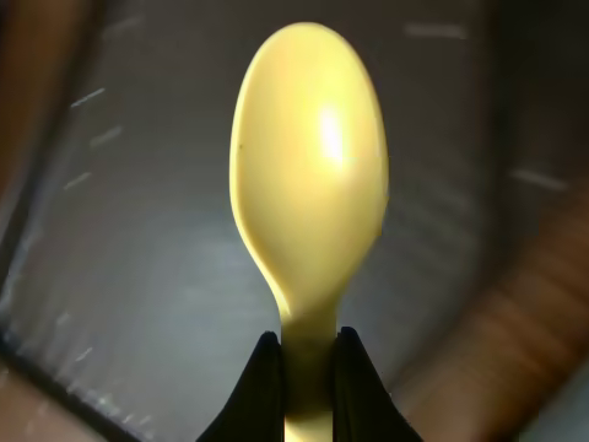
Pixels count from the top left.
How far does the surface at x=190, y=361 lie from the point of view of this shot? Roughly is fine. 12 inches
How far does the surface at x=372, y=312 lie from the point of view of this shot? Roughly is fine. 10 inches
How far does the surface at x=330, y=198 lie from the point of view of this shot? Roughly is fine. 3 inches
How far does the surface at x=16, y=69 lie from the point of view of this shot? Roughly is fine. 11 inches
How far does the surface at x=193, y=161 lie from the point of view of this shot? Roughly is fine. 10 inches
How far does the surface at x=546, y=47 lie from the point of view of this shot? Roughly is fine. 8 inches
